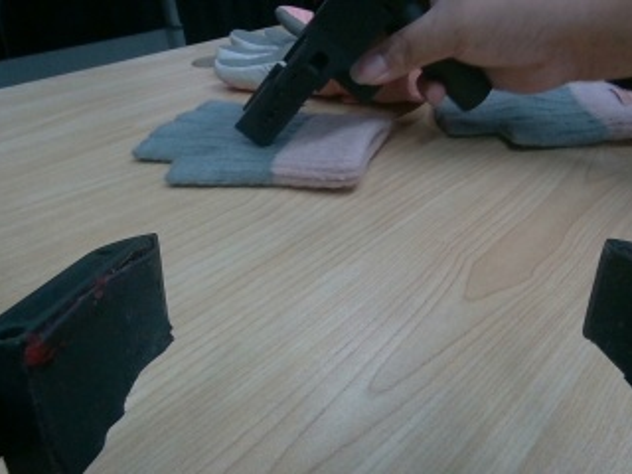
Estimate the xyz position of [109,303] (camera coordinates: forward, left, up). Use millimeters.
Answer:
(73, 34, -11)

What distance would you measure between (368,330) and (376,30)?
15.1cm

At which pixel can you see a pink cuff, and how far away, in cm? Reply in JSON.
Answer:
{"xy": [326, 151], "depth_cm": 25.0}

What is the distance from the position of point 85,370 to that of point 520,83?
0.261m

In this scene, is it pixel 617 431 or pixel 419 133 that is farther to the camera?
pixel 419 133

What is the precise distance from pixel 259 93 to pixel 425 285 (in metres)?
0.152

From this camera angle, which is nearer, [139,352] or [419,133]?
[139,352]

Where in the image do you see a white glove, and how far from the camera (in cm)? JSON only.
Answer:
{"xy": [253, 54], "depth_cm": 39.4}

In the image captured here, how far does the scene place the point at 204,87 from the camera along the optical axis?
1.315 ft

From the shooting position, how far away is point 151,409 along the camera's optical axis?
0.143m

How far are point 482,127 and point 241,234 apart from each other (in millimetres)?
181

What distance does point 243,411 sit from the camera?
0.140m

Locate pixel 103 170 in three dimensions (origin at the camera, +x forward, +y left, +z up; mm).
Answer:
(280, 135, 42)

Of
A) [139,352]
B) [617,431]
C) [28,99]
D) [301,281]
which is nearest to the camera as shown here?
[139,352]

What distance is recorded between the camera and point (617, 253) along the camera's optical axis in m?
0.078

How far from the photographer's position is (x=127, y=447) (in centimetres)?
13.4

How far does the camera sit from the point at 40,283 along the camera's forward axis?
0.195 meters

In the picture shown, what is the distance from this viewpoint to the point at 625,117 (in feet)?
0.880

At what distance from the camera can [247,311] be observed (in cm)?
17.6
